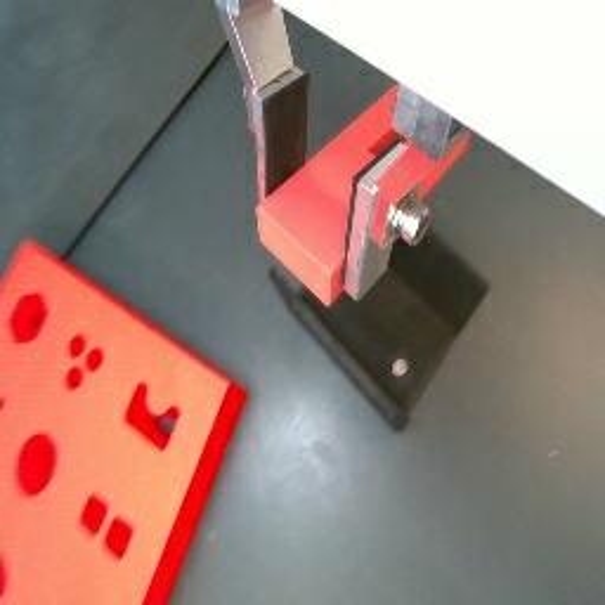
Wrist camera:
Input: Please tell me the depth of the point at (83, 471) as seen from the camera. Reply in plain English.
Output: 28.2 centimeters, roughly.
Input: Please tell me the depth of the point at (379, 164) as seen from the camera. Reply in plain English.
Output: 11.5 centimeters, roughly.
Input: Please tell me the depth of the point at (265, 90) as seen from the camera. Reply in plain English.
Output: 13.2 centimeters, roughly.
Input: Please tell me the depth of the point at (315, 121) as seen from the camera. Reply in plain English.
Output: 36.4 centimeters, roughly.
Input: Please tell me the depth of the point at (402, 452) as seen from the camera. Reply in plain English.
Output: 29.0 centimeters, roughly.
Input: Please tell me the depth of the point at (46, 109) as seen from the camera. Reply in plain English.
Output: 34.5 centimeters, roughly.
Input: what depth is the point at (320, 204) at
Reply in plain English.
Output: 15.2 centimeters, roughly.
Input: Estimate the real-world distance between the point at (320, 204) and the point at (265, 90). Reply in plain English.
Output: The distance is about 3.9 centimeters.
